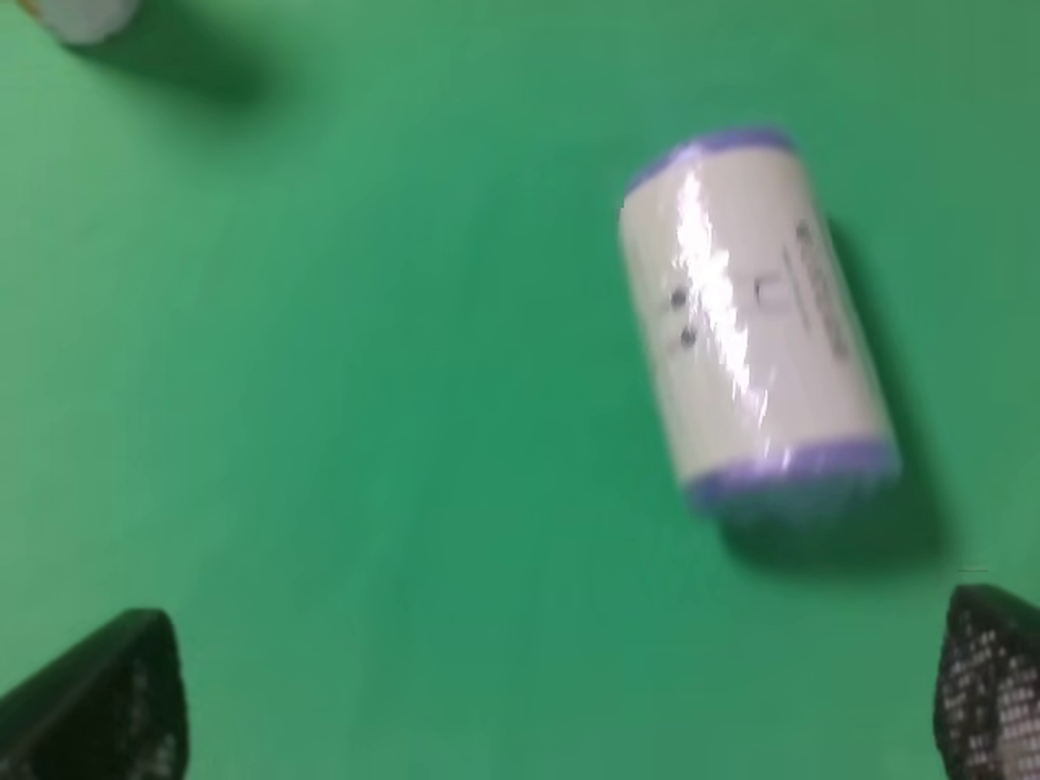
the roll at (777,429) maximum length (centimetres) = 11.9
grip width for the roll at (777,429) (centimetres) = 6.1
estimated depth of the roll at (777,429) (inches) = 10.7
